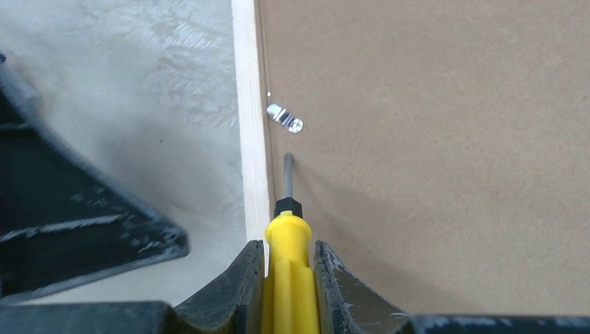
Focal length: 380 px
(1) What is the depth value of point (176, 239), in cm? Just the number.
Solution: 17.9
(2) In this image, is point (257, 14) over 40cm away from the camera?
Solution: no
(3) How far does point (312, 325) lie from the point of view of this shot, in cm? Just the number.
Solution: 10.9
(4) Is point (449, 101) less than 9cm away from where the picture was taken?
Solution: no
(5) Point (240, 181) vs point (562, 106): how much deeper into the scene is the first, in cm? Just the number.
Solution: 4.3
